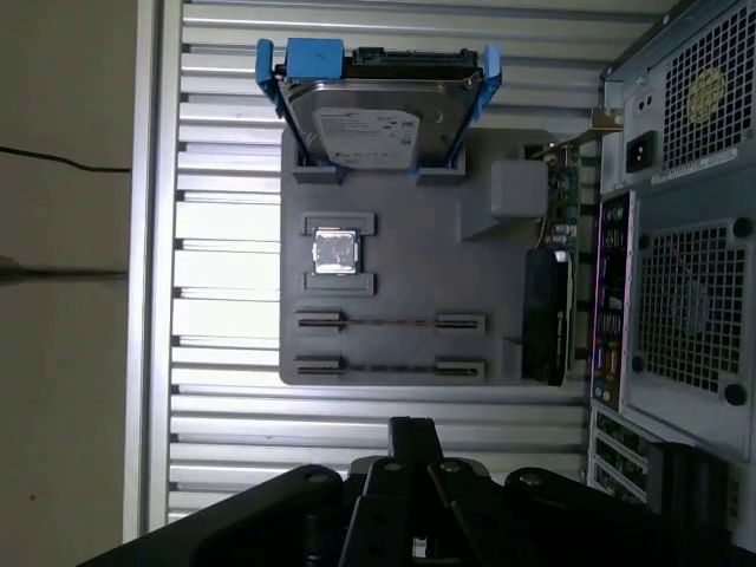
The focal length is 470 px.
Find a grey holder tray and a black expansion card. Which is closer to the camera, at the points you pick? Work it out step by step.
Grey holder tray: pixel (484, 254), depth ≈ 37.1 cm
Black expansion card: pixel (546, 312), depth ≈ 31.0 cm
Depths: 31.0 < 37.1
Answer: black expansion card
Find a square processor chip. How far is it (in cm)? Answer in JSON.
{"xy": [334, 251], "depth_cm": 35.9}
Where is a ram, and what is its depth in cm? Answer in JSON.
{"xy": [391, 320], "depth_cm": 37.1}
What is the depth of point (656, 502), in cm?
24.9
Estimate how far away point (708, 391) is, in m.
0.244
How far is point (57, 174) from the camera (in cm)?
118.1
